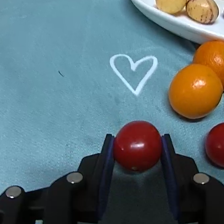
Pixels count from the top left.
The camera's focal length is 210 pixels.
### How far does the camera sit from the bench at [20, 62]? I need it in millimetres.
177 millimetres

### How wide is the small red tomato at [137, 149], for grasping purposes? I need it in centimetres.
2.7 centimetres

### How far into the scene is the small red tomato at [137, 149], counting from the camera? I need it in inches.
4.1 inches

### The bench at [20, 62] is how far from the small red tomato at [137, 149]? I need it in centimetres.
14.7 centimetres

